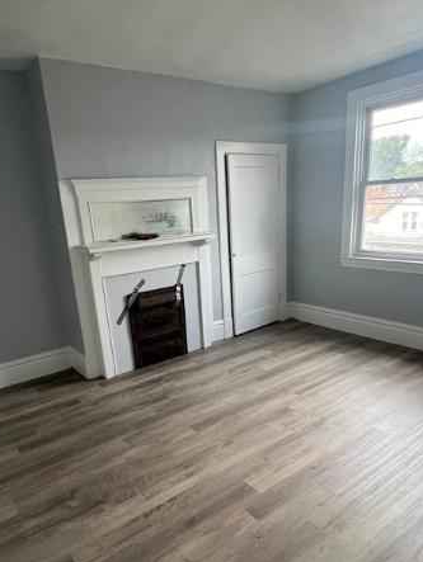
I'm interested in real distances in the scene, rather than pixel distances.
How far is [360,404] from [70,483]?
2.01 metres

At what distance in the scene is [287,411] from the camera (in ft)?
8.51

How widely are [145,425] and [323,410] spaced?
126cm

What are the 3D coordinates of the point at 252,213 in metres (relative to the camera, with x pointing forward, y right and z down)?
(4.28, 0.44, -0.69)

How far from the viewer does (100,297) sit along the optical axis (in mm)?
3192

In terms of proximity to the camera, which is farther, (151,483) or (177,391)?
(177,391)

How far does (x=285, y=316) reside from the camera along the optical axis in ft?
15.7

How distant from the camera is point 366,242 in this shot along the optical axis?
401 centimetres

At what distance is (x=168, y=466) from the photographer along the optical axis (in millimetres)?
2078

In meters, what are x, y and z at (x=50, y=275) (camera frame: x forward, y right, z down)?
(3.44, -1.49, -0.01)

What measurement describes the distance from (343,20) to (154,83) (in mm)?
1561

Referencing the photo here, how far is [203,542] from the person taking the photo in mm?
1557

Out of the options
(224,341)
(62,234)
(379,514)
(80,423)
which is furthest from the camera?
(224,341)

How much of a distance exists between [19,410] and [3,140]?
2.17m

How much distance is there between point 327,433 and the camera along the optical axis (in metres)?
2.32

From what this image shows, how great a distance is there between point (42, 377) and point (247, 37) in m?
3.21

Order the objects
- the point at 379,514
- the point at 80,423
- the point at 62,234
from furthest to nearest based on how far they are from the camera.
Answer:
the point at 62,234, the point at 80,423, the point at 379,514

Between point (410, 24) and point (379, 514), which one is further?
point (410, 24)

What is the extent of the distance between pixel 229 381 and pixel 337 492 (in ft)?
4.63

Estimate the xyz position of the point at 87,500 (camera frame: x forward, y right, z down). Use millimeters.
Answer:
(1844, -661, 1176)

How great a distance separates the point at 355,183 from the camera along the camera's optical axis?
13.0 ft

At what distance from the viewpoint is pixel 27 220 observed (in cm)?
329

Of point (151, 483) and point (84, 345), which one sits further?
point (84, 345)
